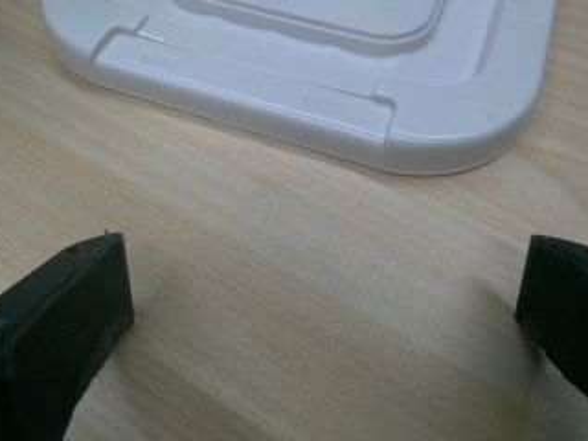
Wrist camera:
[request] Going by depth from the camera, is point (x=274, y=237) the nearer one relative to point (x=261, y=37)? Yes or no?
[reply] Yes.
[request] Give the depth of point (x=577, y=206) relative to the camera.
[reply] 111 millimetres.
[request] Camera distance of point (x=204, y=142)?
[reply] 120 millimetres.
